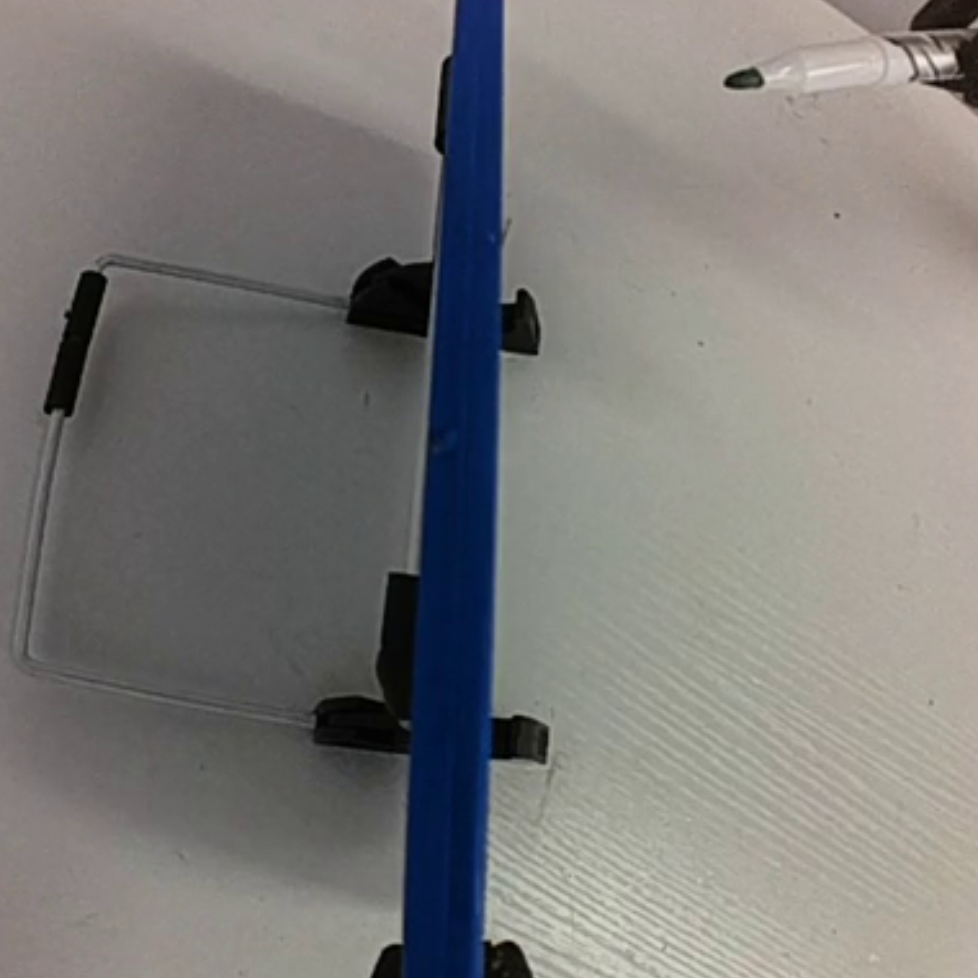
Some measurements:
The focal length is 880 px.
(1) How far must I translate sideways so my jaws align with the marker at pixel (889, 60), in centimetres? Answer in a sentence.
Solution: The left/right gap between the gripper fingers and the marker at pixel (889, 60) measures 7.7 cm right.
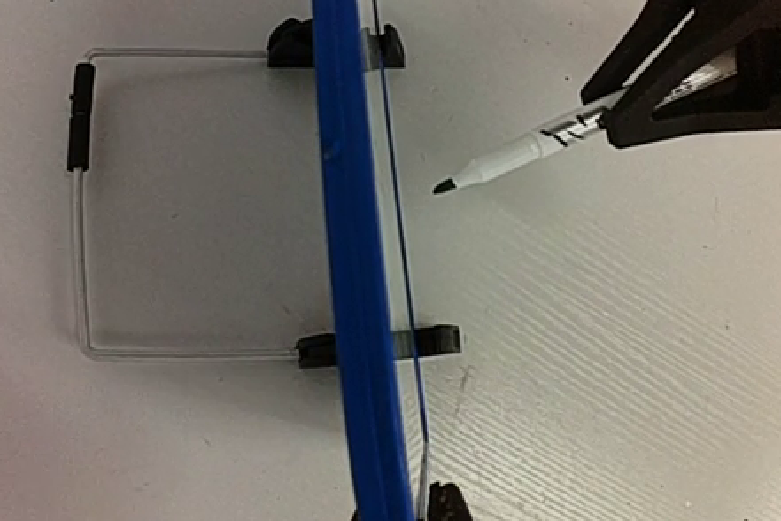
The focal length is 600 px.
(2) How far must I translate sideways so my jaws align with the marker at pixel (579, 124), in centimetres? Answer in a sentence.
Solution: The left/right gap between the gripper fingers and the marker at pixel (579, 124) measures 5.1 cm right.
